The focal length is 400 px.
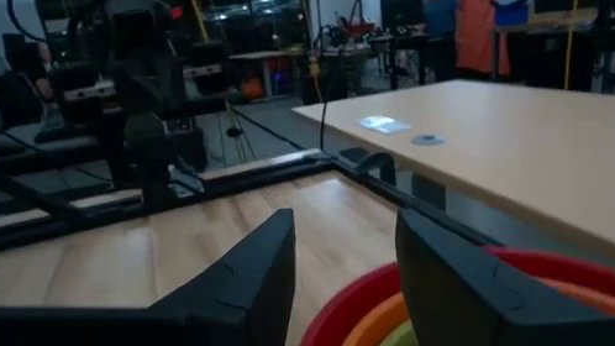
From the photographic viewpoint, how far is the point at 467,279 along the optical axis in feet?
0.224

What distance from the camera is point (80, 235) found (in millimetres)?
701

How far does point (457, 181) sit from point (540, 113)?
493 mm

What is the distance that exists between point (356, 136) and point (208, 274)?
3.071ft

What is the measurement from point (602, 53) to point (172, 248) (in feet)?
9.305

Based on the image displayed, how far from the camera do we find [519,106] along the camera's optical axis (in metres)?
1.094

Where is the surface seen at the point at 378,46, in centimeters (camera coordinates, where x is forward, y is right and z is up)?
(480.7, 86.0, 153.4)

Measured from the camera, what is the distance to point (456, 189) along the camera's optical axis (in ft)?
2.227

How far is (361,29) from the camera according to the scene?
5326 millimetres

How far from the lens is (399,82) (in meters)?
4.892

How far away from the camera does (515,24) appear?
3398 millimetres

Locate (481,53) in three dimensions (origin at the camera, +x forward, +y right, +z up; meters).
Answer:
(4.563, 1.996, 1.372)

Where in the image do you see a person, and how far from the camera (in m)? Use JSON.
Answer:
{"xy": [440, 6], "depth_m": 4.478}

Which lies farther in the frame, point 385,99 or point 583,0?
point 583,0

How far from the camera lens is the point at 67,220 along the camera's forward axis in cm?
72.2

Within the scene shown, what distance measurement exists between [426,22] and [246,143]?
11.922 ft

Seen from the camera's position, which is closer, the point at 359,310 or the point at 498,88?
the point at 359,310

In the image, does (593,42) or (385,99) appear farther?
(593,42)
